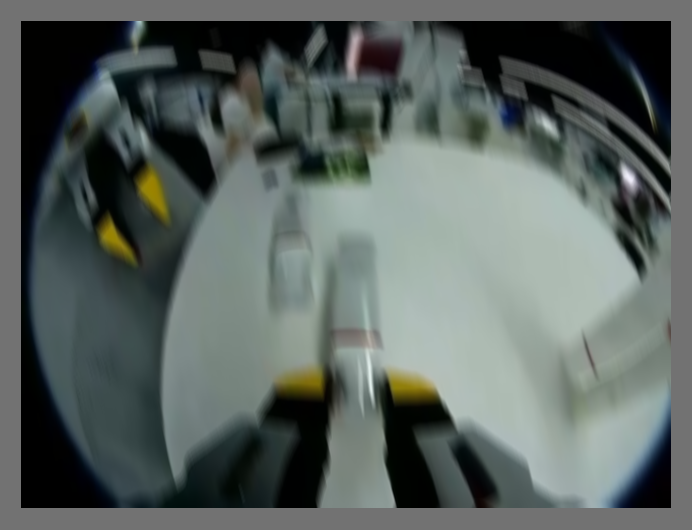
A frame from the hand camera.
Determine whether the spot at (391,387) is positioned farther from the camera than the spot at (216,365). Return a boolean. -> False
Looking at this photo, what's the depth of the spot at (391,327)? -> 146 mm.
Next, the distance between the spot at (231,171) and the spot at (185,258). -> 214 mm.
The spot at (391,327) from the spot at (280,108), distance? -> 1773 mm.
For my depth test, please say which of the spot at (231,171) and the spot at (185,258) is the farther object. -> The spot at (231,171).
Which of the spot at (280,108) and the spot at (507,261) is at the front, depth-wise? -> The spot at (507,261).
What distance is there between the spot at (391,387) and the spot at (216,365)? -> 120 mm.
